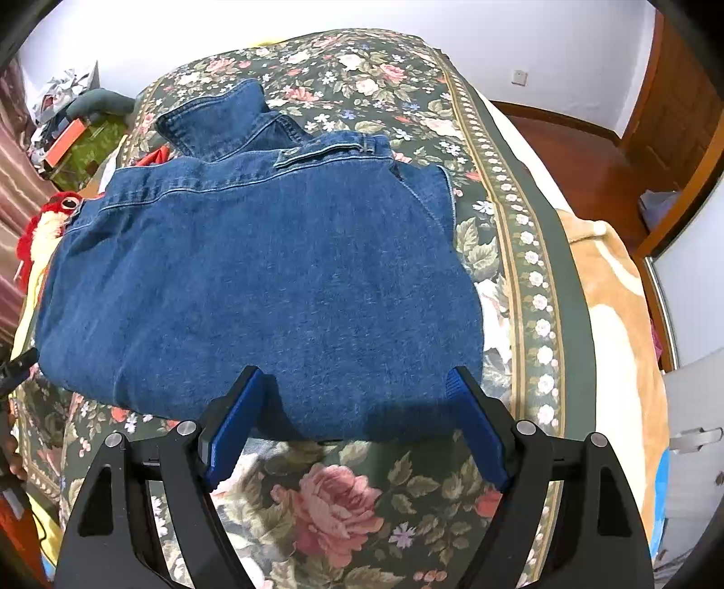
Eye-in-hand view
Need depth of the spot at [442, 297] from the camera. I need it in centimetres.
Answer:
14 cm.
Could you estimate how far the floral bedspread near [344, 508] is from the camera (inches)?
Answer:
5 in.
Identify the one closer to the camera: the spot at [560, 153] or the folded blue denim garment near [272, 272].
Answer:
The folded blue denim garment near [272, 272].
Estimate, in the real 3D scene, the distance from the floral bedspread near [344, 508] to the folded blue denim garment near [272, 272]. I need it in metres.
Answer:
0.14 m.
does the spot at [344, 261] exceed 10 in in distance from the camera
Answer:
No.
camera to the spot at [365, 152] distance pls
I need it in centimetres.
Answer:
19 cm.
